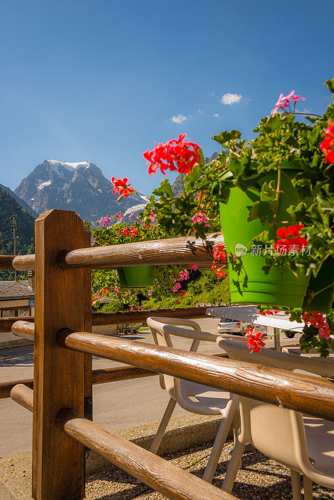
[request] What's the distance from my viewpoint to the horizontal wooden rail @ 129,255? Tell me briefly.
[reply] About 156 cm from the camera.
[request] the depth at the green flower pot @ 251,263? Answer in a sentence.
[reply] It's roughly 120 cm from the lens.
[request] How distant is the spot at 60,376 from the green flower pot @ 251,263? Tell me briefly.
[reply] Roughly 95 cm.
[request] If you measured straight from the horizontal wooden rail @ 129,255 to the white plastic chair @ 192,390 with a ruler, what would you get? Answer in a sentence.
[reply] The distance is about 87 cm.
